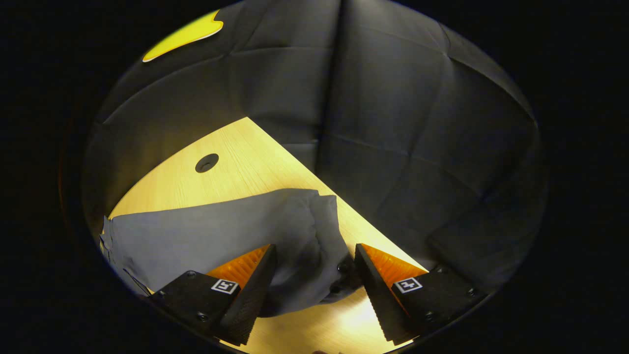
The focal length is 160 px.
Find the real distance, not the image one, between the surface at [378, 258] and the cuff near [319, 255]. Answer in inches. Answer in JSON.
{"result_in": 2.3}
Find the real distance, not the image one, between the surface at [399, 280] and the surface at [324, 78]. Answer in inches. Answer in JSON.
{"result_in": 19.9}
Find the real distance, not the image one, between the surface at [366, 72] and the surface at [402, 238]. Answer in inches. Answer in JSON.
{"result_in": 26.6}
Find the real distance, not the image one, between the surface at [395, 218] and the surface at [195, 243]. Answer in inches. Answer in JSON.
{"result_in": 23.1}
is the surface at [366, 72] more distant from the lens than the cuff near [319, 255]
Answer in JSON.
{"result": true}
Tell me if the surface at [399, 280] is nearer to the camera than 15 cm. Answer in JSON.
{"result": true}
